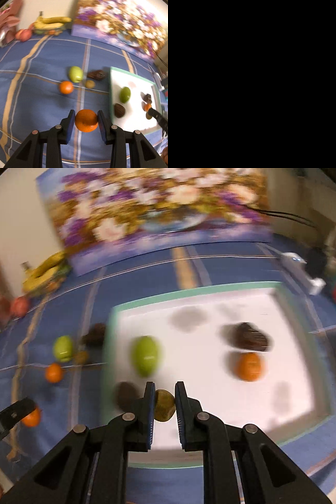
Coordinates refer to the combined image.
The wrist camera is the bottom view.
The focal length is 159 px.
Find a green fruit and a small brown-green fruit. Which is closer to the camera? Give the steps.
Green fruit: pixel (146, 355), depth ≈ 18.8 cm
Small brown-green fruit: pixel (163, 405), depth ≈ 11.2 cm
Comparison: 11.2 < 18.8
Closer: small brown-green fruit
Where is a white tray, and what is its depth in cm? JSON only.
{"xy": [242, 407], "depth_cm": 16.3}
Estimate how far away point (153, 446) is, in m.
0.17
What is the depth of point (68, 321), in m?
0.30
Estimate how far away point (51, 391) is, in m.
0.23
